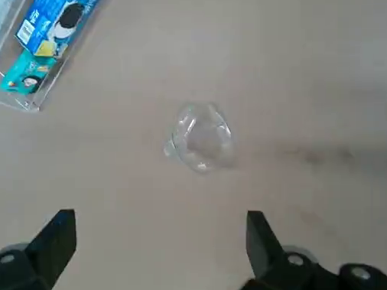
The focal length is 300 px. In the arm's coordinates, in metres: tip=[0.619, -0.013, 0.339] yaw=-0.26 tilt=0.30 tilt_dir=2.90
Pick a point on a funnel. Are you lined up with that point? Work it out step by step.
Funnel: at (200, 137)
Going straight down, the gripper lands at: (239, 123)
Offset right in the image ~ -0.063 m
Offset up in the image ~ -0.027 m
Image right, in the arm's axes = (cos(yaw), sin(yaw)) = (cos(-0.26), sin(-0.26)) = (0.966, -0.257)
Image up, in the arm's axes = (-sin(yaw), cos(yaw)) = (0.257, 0.966)
Move = offset right * image right + offset up * image up = -0.063 * (0.966, -0.257) + (-0.027) * (0.257, 0.966) = (-0.068, -0.010) m
Goal = tip + move = (0.619, -0.013) + (-0.068, -0.010) = (0.551, -0.023) m
Distance to move = sqrt((-0.068)**2 + (-0.010)**2) = 0.069 m
Lined up (within 0.02 m)? 0.069 >= 0.02, so no
